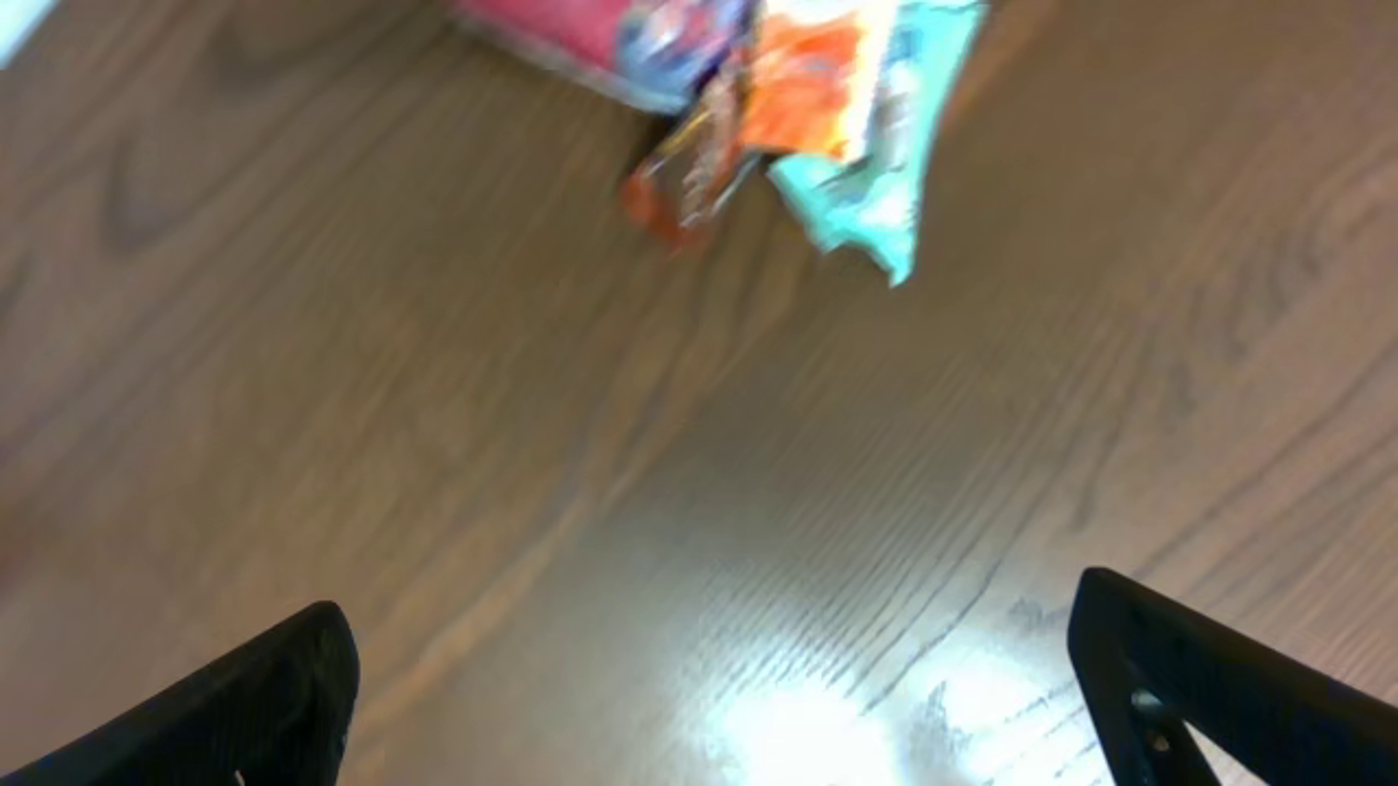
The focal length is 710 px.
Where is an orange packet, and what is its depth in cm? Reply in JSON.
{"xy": [822, 36], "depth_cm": 26.5}
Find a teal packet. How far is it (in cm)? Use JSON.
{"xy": [857, 199], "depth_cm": 29.6}
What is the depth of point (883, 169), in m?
0.294
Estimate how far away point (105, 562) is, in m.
0.344
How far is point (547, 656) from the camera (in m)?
0.347
